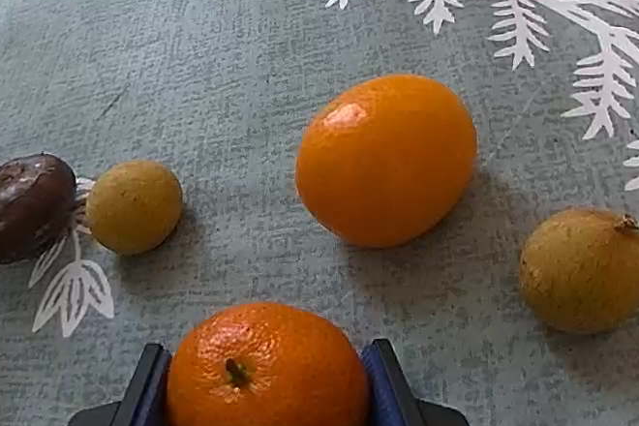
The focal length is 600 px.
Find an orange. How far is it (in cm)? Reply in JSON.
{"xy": [385, 160], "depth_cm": 12.7}
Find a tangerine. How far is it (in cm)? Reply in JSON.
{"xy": [269, 407], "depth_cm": 9.6}
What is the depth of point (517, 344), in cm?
11.8
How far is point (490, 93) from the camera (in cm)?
16.3
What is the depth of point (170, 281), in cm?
15.8
